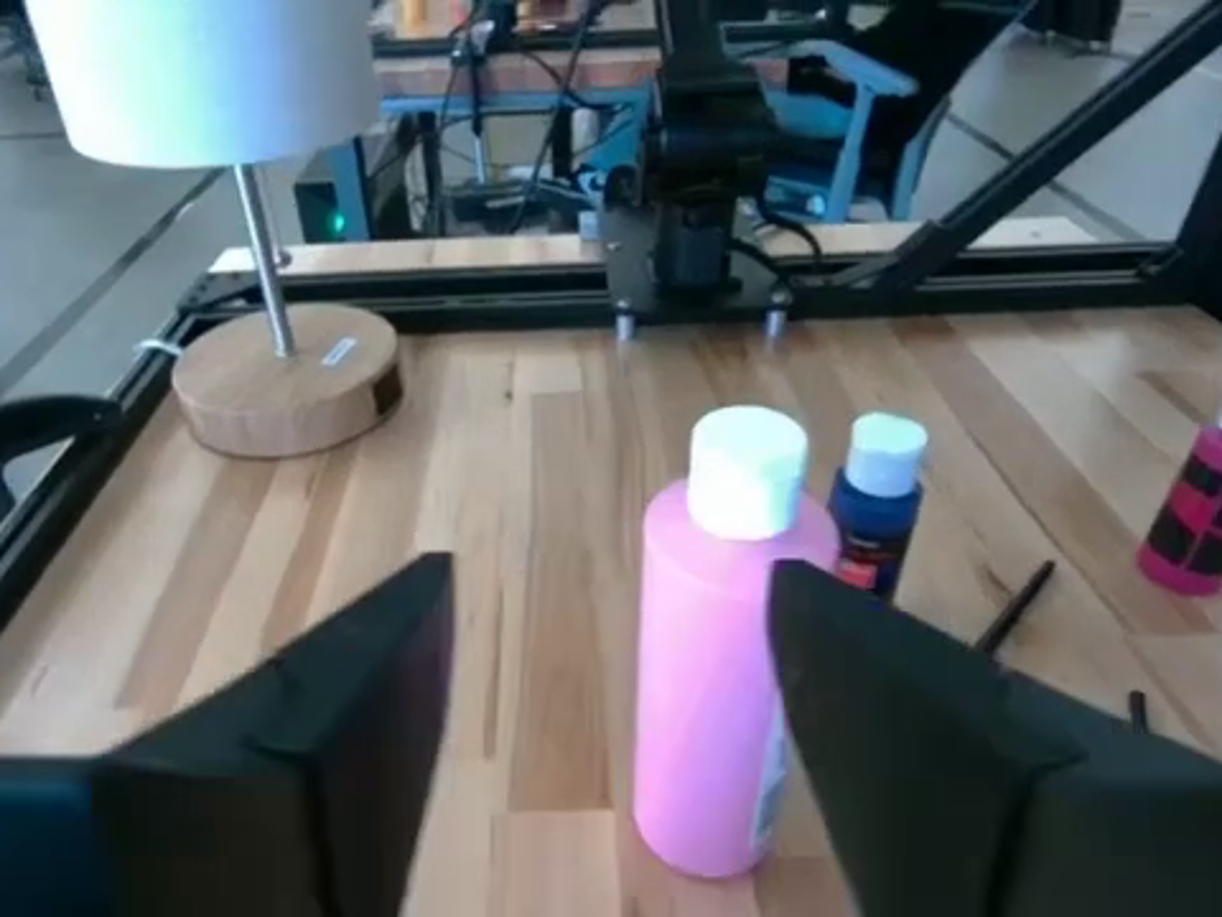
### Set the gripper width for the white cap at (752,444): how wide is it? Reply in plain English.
Side to side, the width of the white cap at (752,444) is about 2.6 centimetres.

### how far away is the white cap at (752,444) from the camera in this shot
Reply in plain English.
The range from the camera to the white cap at (752,444) is 19.4 centimetres.

